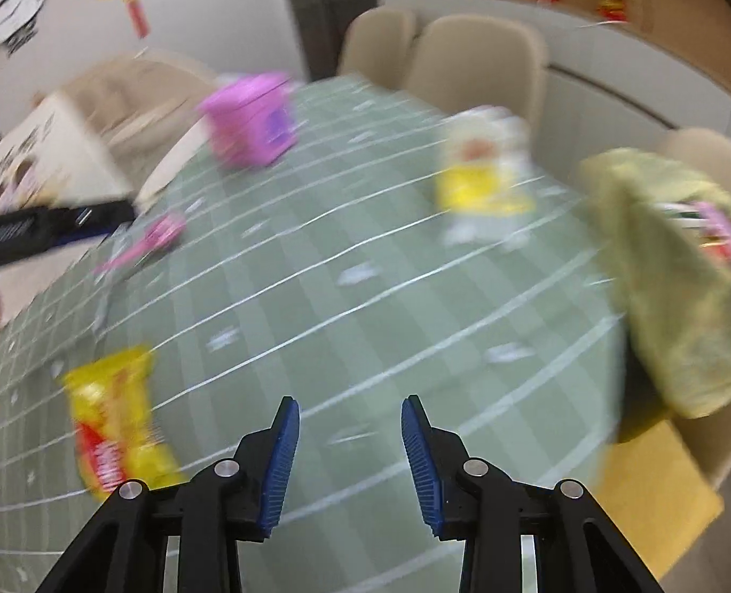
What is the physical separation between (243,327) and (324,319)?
0.181 ft

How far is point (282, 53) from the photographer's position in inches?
61.32

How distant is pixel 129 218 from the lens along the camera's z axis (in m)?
0.16

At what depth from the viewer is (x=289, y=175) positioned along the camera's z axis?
31.3cm

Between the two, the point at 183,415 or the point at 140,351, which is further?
the point at 140,351

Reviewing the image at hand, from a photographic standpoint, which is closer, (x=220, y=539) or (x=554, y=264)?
(x=220, y=539)

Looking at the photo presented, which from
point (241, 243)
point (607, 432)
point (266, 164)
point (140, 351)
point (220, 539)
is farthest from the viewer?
point (266, 164)

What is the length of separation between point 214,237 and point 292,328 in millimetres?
133

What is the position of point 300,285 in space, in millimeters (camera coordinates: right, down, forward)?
(-43, -8, 220)

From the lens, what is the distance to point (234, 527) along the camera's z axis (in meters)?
0.06

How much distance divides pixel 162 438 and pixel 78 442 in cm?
8.9

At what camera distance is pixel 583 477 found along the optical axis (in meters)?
0.12

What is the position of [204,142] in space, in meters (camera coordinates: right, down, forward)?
(-0.244, -0.245, 0.429)

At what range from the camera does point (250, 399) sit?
0.17m

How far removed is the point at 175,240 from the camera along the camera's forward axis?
27.6 centimetres

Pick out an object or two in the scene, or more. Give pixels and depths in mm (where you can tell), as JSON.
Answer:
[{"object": "counter", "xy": [348, 296], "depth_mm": 210}, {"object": "olive-green bag", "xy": [680, 280]}, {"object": "yellow-and-white carton", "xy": [482, 173], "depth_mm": 232}]

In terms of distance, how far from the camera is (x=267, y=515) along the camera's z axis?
61 millimetres

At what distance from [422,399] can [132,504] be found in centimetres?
14.0
